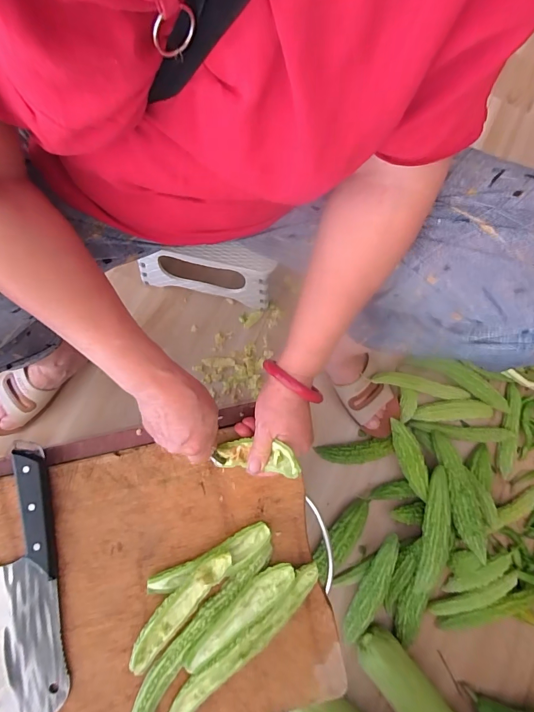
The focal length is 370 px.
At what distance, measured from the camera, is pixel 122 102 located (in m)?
0.191

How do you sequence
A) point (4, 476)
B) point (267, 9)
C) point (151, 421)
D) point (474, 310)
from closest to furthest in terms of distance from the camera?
1. point (267, 9)
2. point (474, 310)
3. point (151, 421)
4. point (4, 476)

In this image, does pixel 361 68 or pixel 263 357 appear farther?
pixel 263 357

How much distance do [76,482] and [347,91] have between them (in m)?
0.445

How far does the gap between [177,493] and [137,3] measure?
41.8 centimetres

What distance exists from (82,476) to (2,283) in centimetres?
23.7

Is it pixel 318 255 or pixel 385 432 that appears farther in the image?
pixel 385 432

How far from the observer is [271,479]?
0.438 meters

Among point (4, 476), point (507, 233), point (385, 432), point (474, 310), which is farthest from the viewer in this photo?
point (385, 432)

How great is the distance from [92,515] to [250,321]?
40.4 cm

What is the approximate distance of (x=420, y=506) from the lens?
655 mm

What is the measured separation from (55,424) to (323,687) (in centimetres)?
53.6

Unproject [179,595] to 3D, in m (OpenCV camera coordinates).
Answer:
(-0.092, 0.244, 0.394)

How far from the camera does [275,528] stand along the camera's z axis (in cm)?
43.5

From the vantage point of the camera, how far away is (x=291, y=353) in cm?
37.8

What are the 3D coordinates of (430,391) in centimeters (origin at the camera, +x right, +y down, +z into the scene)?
(29.3, 6.0, 68.8)

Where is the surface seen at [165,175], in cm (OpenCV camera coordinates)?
(-8.2, -14.4, 28.1)

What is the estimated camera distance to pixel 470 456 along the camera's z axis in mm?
693

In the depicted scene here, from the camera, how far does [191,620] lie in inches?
16.05

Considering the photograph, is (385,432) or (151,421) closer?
(151,421)

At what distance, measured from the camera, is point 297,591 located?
42.3 cm

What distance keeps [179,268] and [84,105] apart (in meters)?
0.473

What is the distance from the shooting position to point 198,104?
8.36 inches
